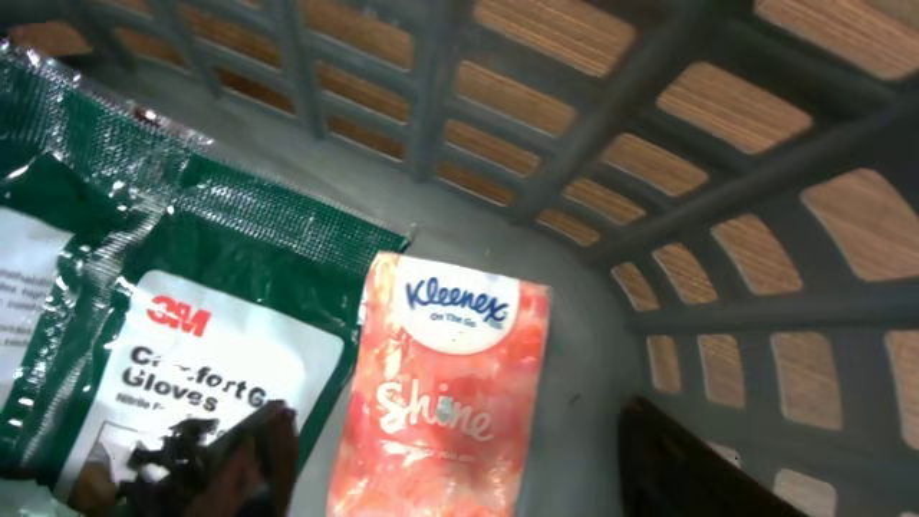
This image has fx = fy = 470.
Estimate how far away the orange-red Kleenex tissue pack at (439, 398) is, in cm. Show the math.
True span ~ 5.1 cm
Endpoints: (352, 383), (531, 415)
Span in the image = sqrt((531 - 352)**2 + (415 - 383)**2) = 182 px
Distance from the camera = focal length * true span / span in the image = 470 * 5.1 / 182 = 13.2 cm
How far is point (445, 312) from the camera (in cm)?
13.2
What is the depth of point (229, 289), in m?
0.138
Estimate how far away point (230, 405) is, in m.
0.136
